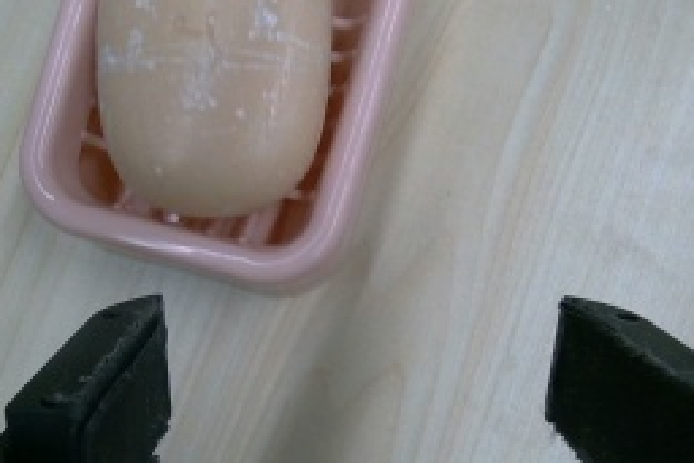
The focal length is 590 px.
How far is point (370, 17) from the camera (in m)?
0.144
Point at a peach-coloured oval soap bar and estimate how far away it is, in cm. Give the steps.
Position in the image: (210, 36)
Edges: (98, 94), (326, 94)
Size in pixels = 326 − 98 = 228 px
True size ≈ 5.4 cm
Distance = focal length × true size ÷ size in pixels = 590 × 5.4 ÷ 228 = 14.0 cm
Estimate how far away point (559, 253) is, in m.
0.170
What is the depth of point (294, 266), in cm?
14.1
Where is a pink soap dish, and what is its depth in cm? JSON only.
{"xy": [272, 250], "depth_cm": 14.2}
